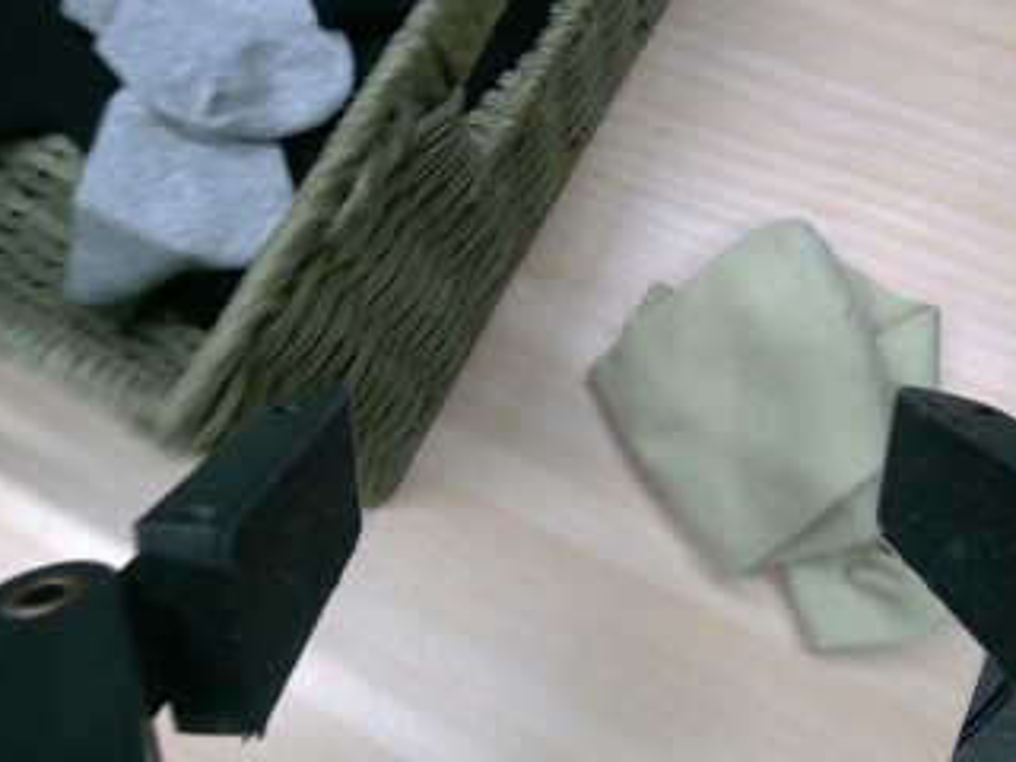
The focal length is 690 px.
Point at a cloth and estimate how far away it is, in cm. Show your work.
Position in the image: (773, 395)
Edge pixels: (705, 269), (940, 620)
Size in pixels = sqrt((940 - 705)^2 + (620 - 269)^2) = 422 px
Actual size: about 12.4 cm
Distance = focal length * actual size / size in pixels = 690 * 12.4 / 422 = 20.3 cm
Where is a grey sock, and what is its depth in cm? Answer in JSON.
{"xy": [185, 128], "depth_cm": 23.4}
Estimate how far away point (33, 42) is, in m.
0.260
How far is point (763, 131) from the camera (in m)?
0.247
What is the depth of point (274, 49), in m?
0.248
